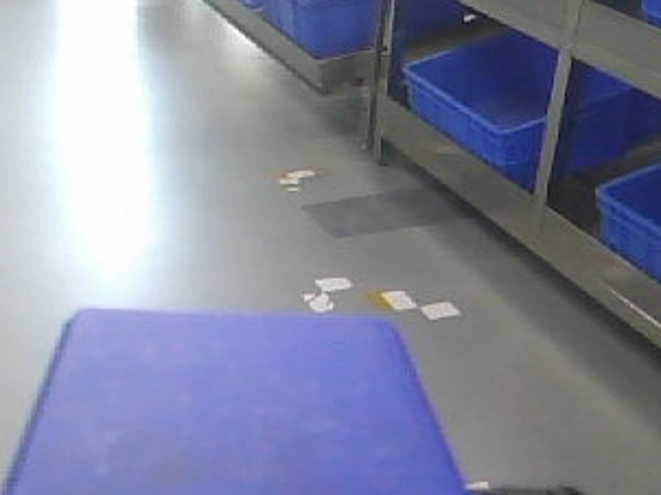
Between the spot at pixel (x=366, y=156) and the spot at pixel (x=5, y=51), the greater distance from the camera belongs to the spot at pixel (x=5, y=51).
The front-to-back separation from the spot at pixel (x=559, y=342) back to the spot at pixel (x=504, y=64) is 1.7 ft.
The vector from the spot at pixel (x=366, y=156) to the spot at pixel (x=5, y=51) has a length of 4.1 ft.
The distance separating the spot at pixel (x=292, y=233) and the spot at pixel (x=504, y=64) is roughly 2.1 ft.
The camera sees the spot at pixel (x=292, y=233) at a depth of 7.5 ft.
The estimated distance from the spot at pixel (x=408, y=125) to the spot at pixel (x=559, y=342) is 2.3 ft.
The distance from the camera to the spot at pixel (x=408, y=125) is 8.1 ft.
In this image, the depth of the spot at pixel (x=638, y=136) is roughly 7.4 ft.
